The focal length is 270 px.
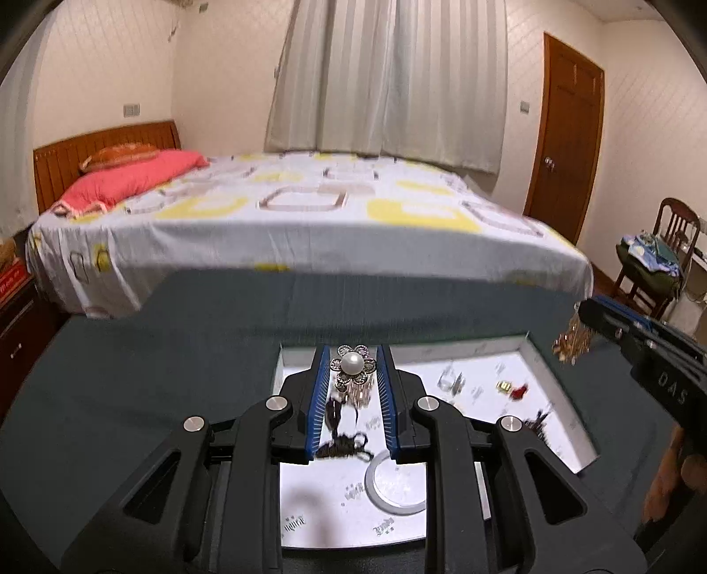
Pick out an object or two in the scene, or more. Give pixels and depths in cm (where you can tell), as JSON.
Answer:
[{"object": "dark green cloth", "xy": [132, 375], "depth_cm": 24.5}, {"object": "gold chain", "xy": [570, 341]}, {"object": "white-lined jewelry tray", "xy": [548, 375], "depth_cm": 26.8}, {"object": "white bangle", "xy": [393, 484]}, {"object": "bed", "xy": [309, 220], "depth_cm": 53.9}, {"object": "chair", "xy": [645, 273]}]

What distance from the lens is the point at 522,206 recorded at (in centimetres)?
193.1

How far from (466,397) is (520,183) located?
7.219 ft

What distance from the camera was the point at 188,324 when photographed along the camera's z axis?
34.5 cm

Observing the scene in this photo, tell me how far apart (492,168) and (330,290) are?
6.097 ft

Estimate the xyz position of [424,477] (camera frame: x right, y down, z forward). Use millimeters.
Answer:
(63, 173, 195)

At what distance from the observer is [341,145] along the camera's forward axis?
65.23 inches

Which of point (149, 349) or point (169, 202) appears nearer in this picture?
point (149, 349)

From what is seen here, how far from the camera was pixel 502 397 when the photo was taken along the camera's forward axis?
0.887 ft

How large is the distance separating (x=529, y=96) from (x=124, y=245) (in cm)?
257.5

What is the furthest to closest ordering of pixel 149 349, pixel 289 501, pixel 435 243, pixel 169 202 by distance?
pixel 169 202
pixel 435 243
pixel 149 349
pixel 289 501

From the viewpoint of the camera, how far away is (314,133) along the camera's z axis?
1.64 meters

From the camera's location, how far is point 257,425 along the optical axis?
0.06 meters

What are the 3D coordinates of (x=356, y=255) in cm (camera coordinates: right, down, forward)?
(0.5, -6.0, 54.0)

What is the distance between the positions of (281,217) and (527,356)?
1.723 feet

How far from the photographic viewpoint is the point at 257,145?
1.71m

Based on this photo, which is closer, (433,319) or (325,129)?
(433,319)

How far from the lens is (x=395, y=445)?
2.58 inches
